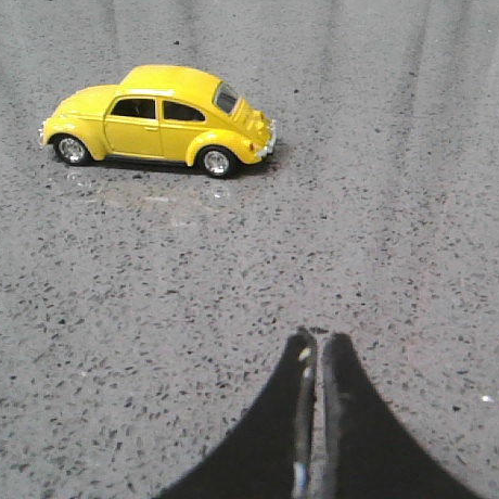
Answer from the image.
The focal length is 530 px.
I'd like to know the width of the car at pixel (157,120). (in mm) Number only. 48
How long would the car at pixel (157,120) be if I held it up to a ruler in mm? Number only. 107
From the camera, how far is the car at pixel (157,120) in mm? Number only. 248
